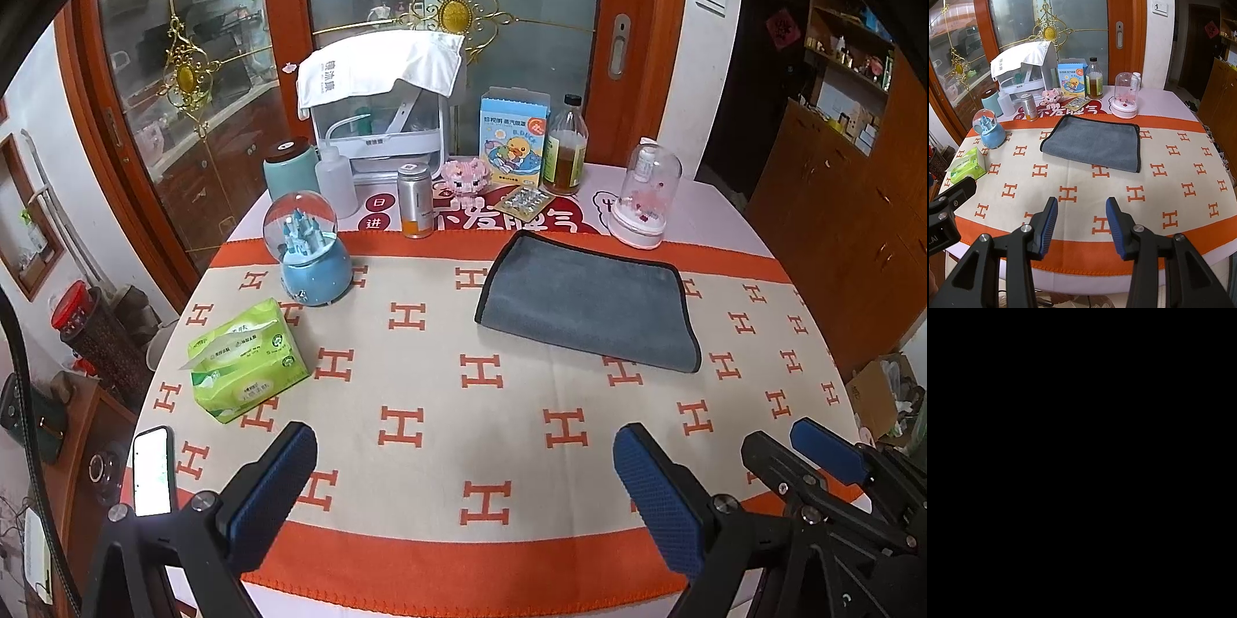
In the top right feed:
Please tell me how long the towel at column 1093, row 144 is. 29.4 cm
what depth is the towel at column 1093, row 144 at 43.6 cm
